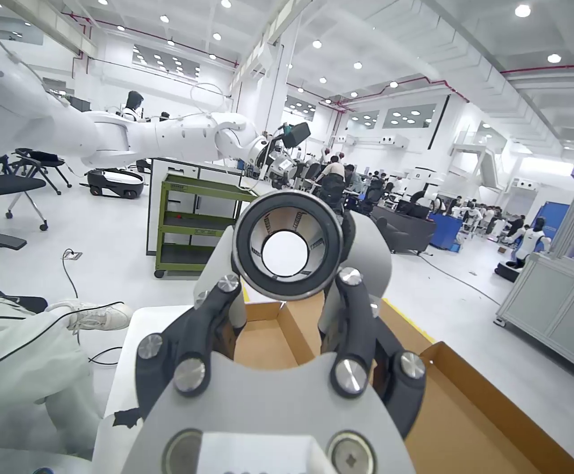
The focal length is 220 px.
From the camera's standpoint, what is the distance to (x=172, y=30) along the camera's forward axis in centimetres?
498.9

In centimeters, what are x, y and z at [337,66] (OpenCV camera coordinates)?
(137.9, -385.0, 497.6)

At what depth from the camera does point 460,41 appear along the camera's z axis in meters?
2.736

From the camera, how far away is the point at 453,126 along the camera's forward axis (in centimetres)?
456.4

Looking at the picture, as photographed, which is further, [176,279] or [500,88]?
[500,88]

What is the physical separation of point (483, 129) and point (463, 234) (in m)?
2.669

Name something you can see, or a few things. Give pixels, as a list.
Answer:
- cylinder (287, 292)

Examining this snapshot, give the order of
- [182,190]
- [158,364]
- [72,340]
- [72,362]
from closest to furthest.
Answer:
1. [158,364]
2. [72,362]
3. [72,340]
4. [182,190]

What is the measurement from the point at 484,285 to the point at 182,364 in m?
3.834

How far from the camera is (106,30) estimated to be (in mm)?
4990

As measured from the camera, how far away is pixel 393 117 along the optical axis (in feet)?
18.927

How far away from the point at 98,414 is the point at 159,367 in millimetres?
957

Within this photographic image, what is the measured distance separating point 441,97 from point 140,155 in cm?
662.4

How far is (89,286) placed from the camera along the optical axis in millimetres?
1364

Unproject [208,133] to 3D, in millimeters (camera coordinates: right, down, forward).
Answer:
(-169, -221, 506)

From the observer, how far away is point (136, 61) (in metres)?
5.441

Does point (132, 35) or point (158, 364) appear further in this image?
point (132, 35)

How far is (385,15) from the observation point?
2723mm
